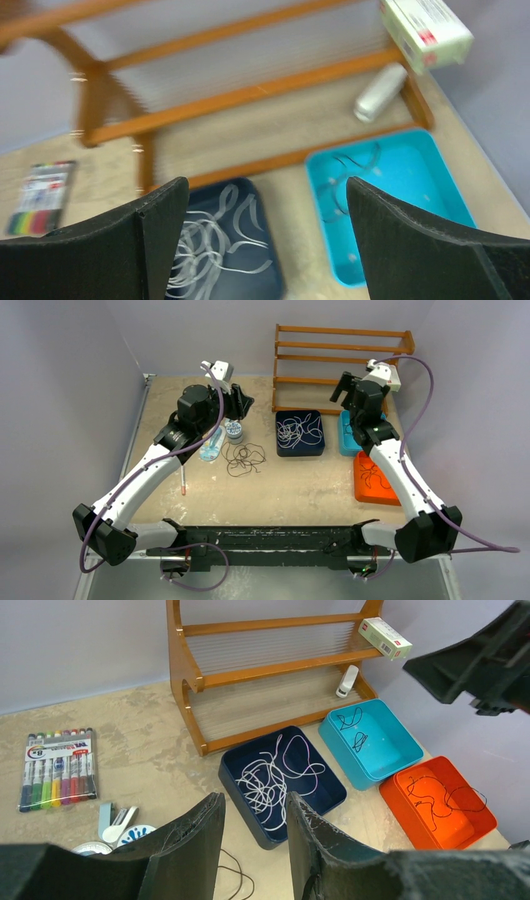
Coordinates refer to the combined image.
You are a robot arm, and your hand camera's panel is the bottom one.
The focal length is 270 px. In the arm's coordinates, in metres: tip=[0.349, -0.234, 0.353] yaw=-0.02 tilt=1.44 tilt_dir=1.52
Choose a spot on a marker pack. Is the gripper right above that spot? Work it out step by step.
Marker pack: pixel (57, 766)
Where the gripper would land: (209, 888)
Offset right in the image ≈ -0.272 m
Offset up in the image ≈ 0.169 m
Image right, in the arm's axes = (cos(yaw), sin(yaw)) = (cos(-0.02), sin(-0.02)) = (1.000, -0.020)
Image up, in the arm's axes = (-sin(yaw), cos(yaw)) = (0.020, 1.000)
Move = offset right × image right + offset up × image up = -0.272 × (1.000, -0.020) + 0.169 × (0.020, 1.000) = (-0.269, 0.174) m
New position = tip + move = (0.349, -0.234) + (-0.269, 0.174) = (0.080, -0.060) m
Length of the move = √((-0.269)² + 0.174²) = 0.320 m
Lined up (within 0.02 m)? 0.320 ≥ 0.02, so no
